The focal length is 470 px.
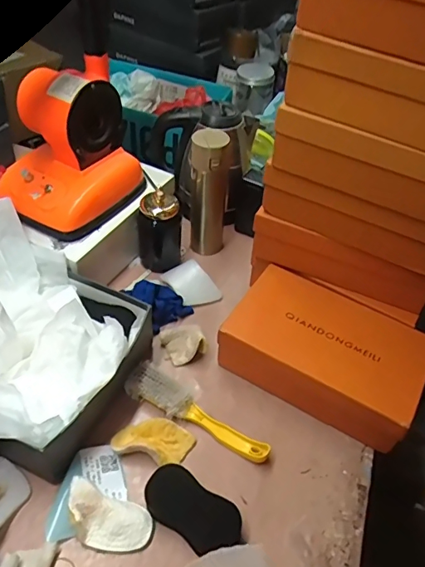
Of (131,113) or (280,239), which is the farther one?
(131,113)

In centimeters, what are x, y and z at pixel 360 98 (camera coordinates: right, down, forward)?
(17.2, -21.4, 54.7)

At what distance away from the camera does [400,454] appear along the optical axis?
3.366 ft

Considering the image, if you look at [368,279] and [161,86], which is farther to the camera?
[161,86]

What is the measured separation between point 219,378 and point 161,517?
0.746ft

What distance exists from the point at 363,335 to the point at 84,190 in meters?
0.49

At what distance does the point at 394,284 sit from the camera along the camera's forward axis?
0.70 m

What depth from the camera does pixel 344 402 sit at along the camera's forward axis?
640mm

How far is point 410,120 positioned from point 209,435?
0.48 meters

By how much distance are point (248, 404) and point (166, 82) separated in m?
0.83

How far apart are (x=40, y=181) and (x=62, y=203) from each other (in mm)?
56

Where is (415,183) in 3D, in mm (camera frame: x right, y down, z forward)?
(250, -124, 580)

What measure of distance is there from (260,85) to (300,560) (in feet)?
3.17

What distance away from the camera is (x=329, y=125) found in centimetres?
58.0

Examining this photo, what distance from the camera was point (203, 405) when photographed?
711 millimetres

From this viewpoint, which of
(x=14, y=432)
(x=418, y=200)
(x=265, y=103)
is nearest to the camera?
(x=14, y=432)

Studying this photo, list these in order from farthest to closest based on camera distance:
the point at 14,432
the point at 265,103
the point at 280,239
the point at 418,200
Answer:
the point at 265,103
the point at 280,239
the point at 418,200
the point at 14,432

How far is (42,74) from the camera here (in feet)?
2.40

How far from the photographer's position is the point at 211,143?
2.516 feet

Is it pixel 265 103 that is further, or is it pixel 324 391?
pixel 265 103

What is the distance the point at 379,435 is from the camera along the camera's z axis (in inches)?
25.17

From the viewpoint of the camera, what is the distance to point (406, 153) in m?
0.56

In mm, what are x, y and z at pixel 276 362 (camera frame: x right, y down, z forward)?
(90, 112, 670)
